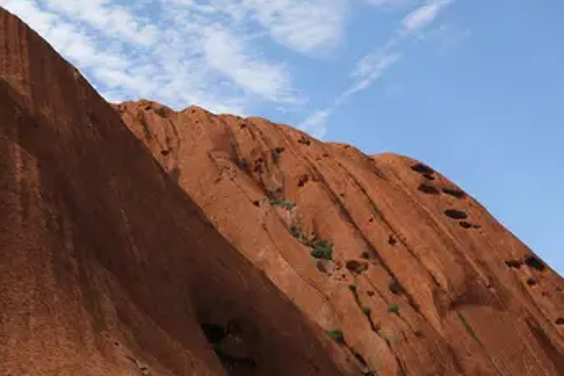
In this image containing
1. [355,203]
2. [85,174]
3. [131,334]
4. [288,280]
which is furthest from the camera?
[355,203]

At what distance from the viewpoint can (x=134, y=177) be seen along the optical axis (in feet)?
99.8

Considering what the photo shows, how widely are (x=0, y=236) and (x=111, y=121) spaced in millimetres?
11793

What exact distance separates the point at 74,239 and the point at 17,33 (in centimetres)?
985

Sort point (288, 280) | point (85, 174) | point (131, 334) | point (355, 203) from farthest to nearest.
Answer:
point (355, 203), point (288, 280), point (85, 174), point (131, 334)

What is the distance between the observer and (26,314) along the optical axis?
18766mm

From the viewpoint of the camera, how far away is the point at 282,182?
52846mm

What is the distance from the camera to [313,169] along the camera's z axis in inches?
2118

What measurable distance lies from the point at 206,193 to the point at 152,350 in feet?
86.7

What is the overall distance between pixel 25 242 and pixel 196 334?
7762 millimetres

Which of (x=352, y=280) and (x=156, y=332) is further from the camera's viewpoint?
(x=352, y=280)

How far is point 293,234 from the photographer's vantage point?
48.1 metres

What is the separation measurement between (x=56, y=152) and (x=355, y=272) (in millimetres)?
24790

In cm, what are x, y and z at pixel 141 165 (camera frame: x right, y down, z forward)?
(-521, -82, 3154)

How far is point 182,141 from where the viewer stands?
176ft

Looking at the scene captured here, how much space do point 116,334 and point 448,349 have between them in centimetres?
2731

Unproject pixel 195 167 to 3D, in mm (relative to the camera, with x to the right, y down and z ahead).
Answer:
(-5110, -1209, 50267)

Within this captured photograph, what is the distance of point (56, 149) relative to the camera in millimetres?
25150

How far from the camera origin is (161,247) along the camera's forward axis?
28.7 metres

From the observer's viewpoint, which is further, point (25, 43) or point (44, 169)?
point (25, 43)

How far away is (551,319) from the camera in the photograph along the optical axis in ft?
177

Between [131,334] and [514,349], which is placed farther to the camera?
[514,349]

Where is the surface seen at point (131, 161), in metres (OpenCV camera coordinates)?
(-5.48, -0.98, 31.00)
